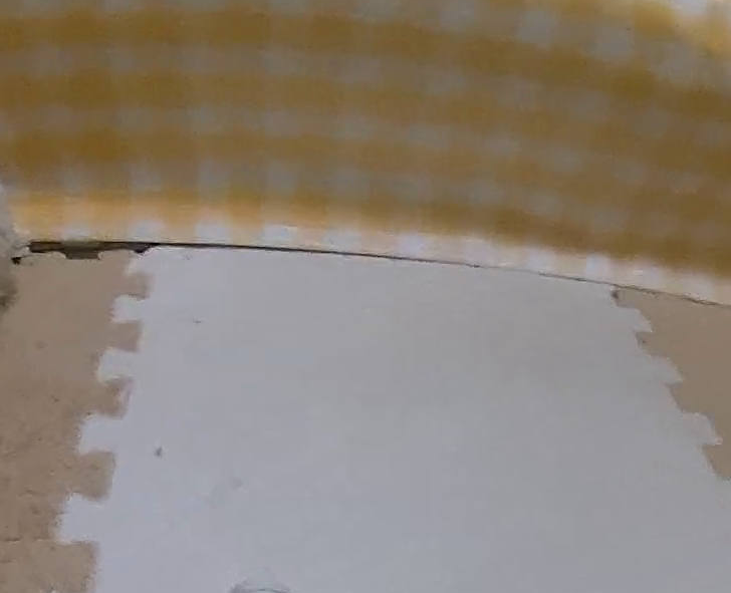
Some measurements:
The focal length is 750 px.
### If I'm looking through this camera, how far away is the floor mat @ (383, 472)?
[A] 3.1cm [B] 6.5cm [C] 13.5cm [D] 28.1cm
D

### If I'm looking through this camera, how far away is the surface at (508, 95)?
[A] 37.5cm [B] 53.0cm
A

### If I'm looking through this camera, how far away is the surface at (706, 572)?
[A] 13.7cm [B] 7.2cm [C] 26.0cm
C

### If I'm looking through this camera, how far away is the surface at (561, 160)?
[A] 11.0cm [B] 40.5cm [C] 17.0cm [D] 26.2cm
B

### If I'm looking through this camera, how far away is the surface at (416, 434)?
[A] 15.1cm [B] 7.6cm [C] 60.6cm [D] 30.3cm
D

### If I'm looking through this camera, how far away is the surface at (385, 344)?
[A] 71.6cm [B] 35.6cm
B

